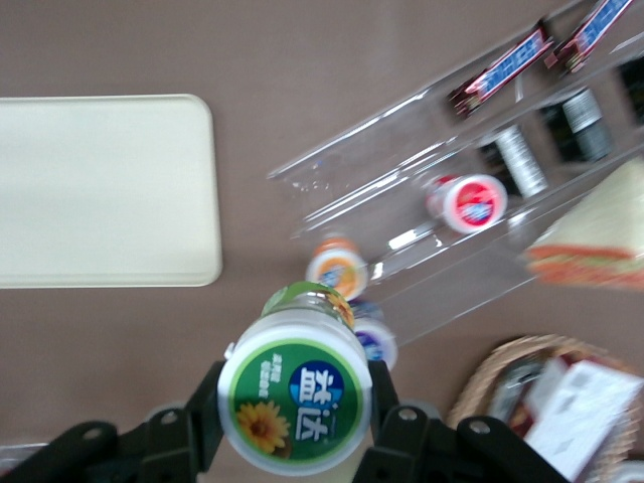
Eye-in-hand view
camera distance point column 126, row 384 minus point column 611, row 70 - 94 millimeters.
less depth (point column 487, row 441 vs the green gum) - Point column 487, row 441.
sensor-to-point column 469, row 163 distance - 526 millimeters.
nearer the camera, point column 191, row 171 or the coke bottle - Can't see any coke bottle.
